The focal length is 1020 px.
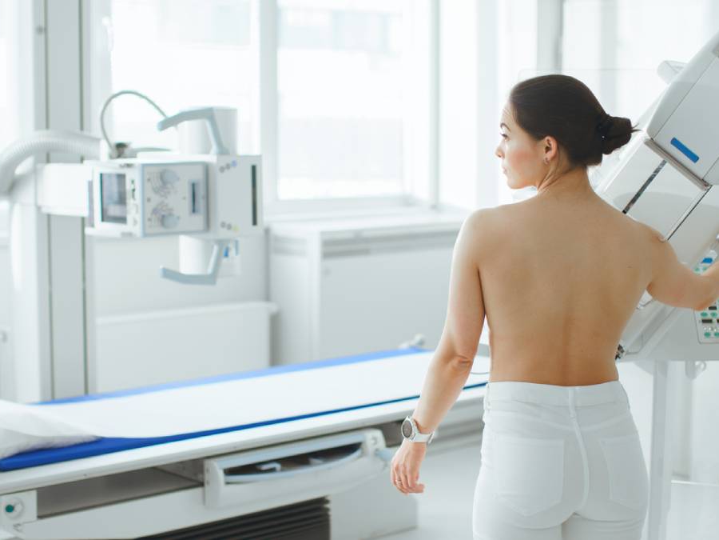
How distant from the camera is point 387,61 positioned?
5.20 metres

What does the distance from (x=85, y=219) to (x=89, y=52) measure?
49cm

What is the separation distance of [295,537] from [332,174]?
232 cm

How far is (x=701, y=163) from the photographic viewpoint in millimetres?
2094

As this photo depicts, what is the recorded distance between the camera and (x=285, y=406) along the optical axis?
9.64 ft

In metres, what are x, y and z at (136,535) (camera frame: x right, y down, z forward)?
(-0.56, 0.66, 2.56)

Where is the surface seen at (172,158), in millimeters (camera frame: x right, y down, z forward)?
(-487, -291, 2673)

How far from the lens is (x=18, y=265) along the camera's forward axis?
9.93 feet

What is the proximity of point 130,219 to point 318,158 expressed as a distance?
246cm

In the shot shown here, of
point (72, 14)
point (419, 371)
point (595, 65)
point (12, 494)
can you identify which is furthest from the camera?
point (595, 65)

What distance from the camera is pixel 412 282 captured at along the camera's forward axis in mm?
4770

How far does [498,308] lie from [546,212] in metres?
0.18

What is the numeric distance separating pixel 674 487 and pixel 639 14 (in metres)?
2.23

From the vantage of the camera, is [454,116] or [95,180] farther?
[454,116]

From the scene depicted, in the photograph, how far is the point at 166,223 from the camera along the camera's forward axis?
254 centimetres

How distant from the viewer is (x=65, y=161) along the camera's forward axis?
9.96ft

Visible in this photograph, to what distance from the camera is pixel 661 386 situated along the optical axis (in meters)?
2.56

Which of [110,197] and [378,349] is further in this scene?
[378,349]

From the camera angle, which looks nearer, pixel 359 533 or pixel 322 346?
pixel 359 533

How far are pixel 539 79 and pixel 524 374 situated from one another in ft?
1.62

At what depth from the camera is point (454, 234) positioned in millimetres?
4923

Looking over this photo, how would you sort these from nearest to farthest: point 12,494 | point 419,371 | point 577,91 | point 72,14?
point 577,91, point 12,494, point 72,14, point 419,371

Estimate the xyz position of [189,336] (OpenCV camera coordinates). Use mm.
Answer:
(-705, 276, 4267)
